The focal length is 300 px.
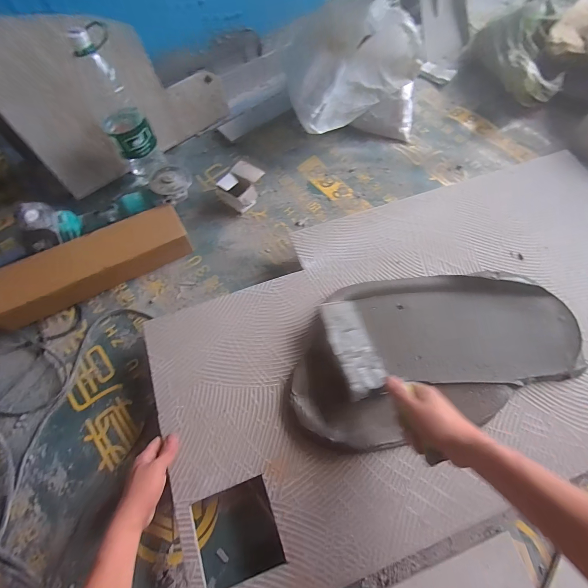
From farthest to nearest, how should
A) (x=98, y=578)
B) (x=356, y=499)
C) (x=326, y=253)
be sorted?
1. (x=326, y=253)
2. (x=356, y=499)
3. (x=98, y=578)

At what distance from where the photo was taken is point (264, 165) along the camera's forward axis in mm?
808

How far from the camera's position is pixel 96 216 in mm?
671

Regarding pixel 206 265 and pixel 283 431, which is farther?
pixel 206 265

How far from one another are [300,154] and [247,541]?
85.7 centimetres

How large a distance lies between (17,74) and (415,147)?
914mm

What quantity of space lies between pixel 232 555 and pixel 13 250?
0.82m

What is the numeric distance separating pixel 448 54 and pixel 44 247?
1308mm

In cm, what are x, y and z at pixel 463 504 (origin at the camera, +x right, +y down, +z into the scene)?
(26.5, 33.0, 46.7)

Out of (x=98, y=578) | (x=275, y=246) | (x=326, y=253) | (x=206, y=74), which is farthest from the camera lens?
(x=206, y=74)

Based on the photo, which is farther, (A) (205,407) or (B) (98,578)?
(A) (205,407)

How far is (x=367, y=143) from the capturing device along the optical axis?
0.83 metres

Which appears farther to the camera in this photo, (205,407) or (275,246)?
(275,246)

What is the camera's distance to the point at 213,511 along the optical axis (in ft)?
1.66

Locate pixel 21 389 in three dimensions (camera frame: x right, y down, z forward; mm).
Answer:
(-526, 185, 576)

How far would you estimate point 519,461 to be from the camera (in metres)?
0.33

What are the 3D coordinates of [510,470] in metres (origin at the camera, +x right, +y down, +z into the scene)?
(0.241, 0.197, 0.332)

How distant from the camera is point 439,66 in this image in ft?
3.25

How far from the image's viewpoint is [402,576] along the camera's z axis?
0.47m

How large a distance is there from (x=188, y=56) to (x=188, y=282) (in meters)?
0.59

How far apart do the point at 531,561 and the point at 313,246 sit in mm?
655

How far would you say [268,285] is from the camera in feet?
2.00

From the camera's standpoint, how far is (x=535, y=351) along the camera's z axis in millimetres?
547
